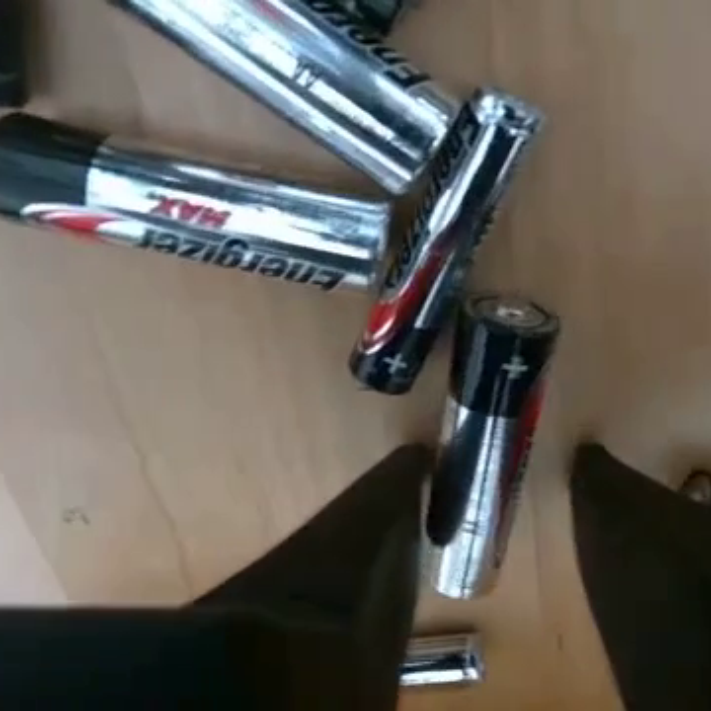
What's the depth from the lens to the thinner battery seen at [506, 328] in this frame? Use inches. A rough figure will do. approx. 3 in
